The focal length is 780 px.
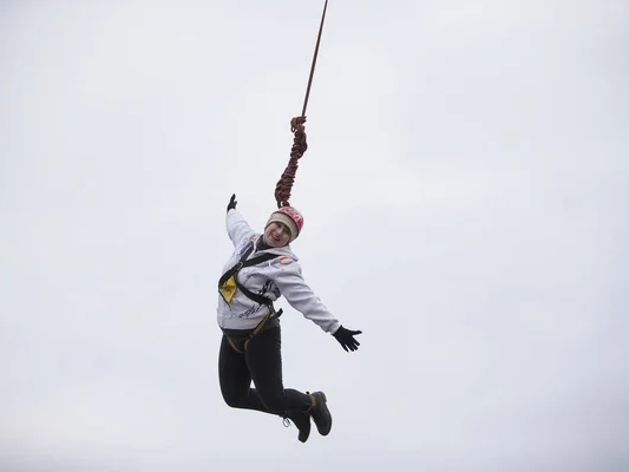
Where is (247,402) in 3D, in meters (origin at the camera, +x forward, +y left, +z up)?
(8.07, 0.70, -1.73)

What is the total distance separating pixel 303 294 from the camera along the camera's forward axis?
7.34m

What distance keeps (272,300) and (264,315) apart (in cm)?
17

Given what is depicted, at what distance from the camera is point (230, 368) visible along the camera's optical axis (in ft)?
25.8

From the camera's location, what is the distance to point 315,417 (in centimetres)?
827

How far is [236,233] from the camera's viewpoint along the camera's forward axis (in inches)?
320

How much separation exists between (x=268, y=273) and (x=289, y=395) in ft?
4.64

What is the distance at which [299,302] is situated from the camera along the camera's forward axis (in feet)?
24.1

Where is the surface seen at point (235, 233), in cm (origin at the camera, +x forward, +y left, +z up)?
(813, 82, 3)

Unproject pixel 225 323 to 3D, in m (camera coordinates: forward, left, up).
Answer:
(7.52, 0.85, -0.85)

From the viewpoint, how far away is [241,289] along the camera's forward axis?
7.44 metres

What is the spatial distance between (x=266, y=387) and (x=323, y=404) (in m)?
1.03

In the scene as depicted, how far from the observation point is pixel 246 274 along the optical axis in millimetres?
7421

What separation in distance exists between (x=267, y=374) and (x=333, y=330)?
85 cm

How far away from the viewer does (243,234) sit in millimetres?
8028

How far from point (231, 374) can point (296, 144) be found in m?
2.44

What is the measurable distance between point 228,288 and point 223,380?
1061 mm

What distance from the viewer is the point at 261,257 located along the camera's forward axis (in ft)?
24.6
